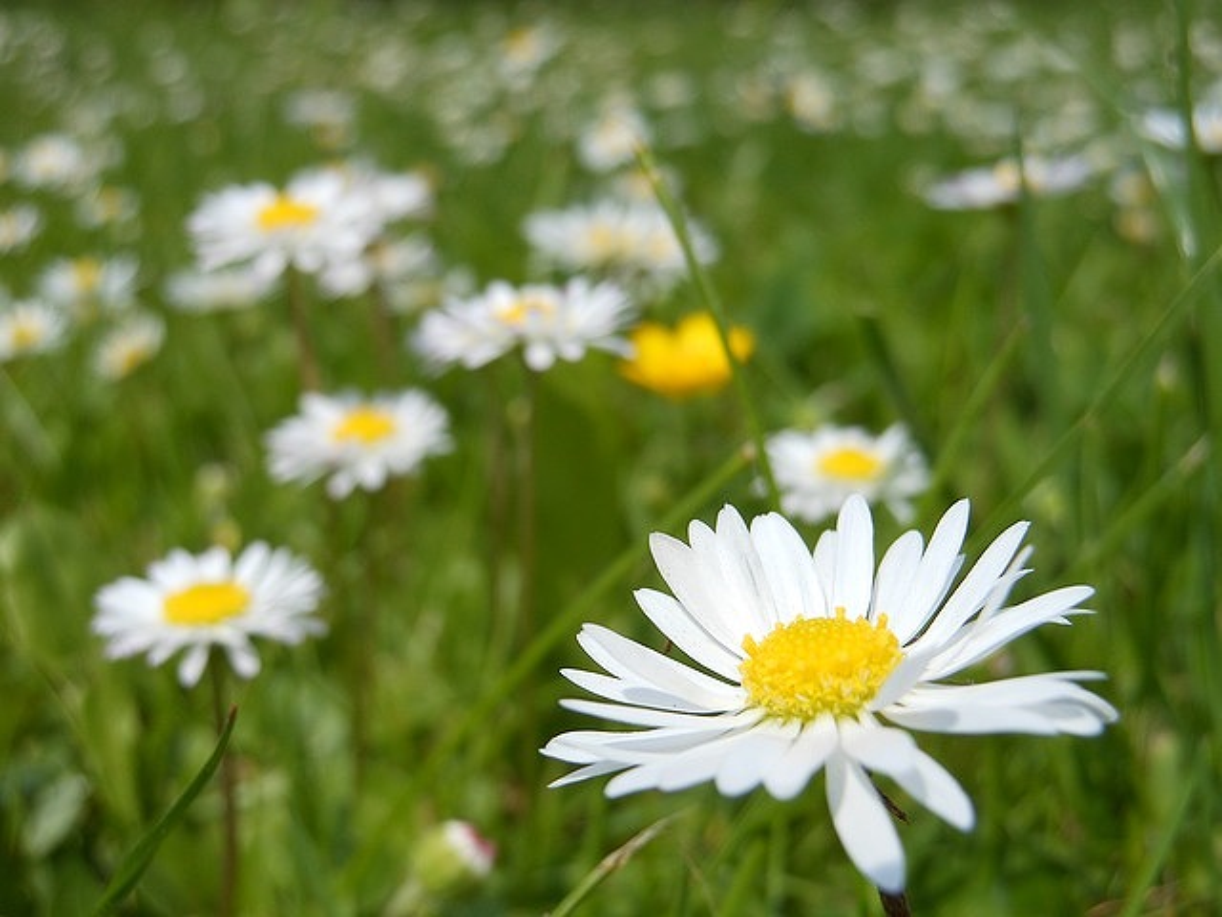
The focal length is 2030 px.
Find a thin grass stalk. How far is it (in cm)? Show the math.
Position in the image: (716, 319)
Opposite edges: (644, 148), (778, 507)
Span in pixels = √((778 - 644)² + (507 - 148)²) = 383 px
Physical span ≈ 2.6 cm
Depth = focal length × physical span / span in pixels = 2030 × 2.6 / 383 = 13.8 cm
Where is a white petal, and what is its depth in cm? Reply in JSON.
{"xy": [863, 824], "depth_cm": 8.9}
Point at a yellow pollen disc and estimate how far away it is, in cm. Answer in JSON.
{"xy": [820, 667], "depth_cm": 10.3}
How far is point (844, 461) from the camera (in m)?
0.200
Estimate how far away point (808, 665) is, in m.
0.103
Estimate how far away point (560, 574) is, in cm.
19.7
